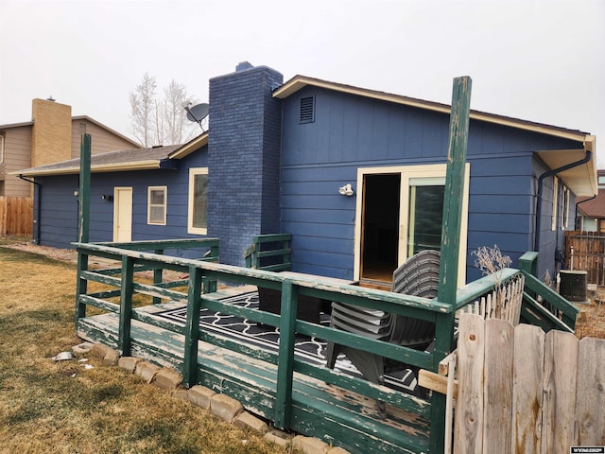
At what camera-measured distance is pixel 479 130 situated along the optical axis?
515 cm

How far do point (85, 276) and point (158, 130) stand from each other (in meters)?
24.0

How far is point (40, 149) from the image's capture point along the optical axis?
1891cm

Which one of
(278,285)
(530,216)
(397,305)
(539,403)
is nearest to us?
(539,403)

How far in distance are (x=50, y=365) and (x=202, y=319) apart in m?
1.53

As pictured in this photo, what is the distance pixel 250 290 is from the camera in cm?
634

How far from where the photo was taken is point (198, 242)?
19.6 ft

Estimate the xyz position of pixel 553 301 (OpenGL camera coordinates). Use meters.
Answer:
(2.33, -0.69, -3.65)

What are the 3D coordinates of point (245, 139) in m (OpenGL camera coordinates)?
(-1.03, 1.58, -7.10)

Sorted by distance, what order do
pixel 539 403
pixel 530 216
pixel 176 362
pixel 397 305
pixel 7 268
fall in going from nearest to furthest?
1. pixel 539 403
2. pixel 397 305
3. pixel 176 362
4. pixel 530 216
5. pixel 7 268

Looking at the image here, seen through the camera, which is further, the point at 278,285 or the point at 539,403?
the point at 278,285

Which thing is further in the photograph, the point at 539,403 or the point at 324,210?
the point at 324,210

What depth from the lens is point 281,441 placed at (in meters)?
2.46

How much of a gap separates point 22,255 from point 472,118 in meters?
11.8

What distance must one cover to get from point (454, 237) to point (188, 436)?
2086mm

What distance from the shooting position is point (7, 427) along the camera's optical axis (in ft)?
8.58

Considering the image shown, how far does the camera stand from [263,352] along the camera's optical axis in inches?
106

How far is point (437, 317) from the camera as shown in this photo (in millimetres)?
1987

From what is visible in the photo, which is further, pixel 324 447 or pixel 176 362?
pixel 176 362

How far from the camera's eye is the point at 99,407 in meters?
2.91

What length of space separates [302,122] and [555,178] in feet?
16.8

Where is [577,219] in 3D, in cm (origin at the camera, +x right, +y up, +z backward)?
(1244, 32, -1778)

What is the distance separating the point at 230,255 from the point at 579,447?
6.33m
